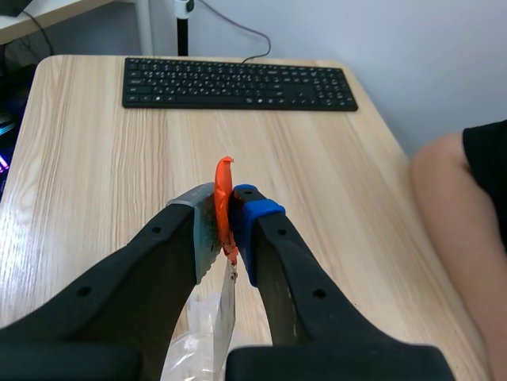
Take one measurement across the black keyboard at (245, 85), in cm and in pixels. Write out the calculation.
Actual span ~ 40.9 cm
Edge pixels: (124, 82), (349, 88)
Span in pixels = sqrt((349 - 124)**2 + (88 - 82)**2) = 225 px
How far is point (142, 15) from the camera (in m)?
0.810
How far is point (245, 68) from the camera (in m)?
0.573
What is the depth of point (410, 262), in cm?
41.2
